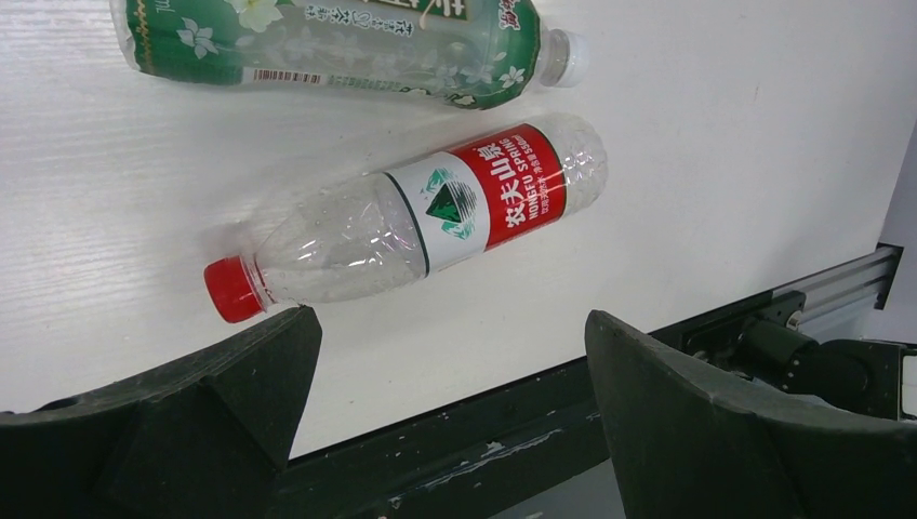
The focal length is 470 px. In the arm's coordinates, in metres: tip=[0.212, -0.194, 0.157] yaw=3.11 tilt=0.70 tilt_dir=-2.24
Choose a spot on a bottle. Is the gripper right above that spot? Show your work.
Bottle: pixel (460, 51)
Spot straight below the gripper: (369, 238)
Offset right in the picture ~ 0.045 m
Offset up in the picture ~ 0.085 m
Picture right, in the arm's axes = (cos(yaw), sin(yaw)) = (cos(3.11), sin(3.11)) = (-1.000, 0.032)
Picture up, in the arm's axes = (-sin(yaw), cos(yaw)) = (-0.032, -1.000)
Move = offset right * picture right + offset up * picture up = 0.045 * (-1.000, 0.032) + 0.085 * (-0.032, -1.000) = (-0.048, -0.084) m
Goal = tip + move = (0.212, -0.194) + (-0.048, -0.084) = (0.164, -0.278) m
Length of the move = sqrt((-0.048)**2 + (-0.084)**2) = 0.097 m
Lined up (within 0.02 m)? 0.097 >= 0.02, so no
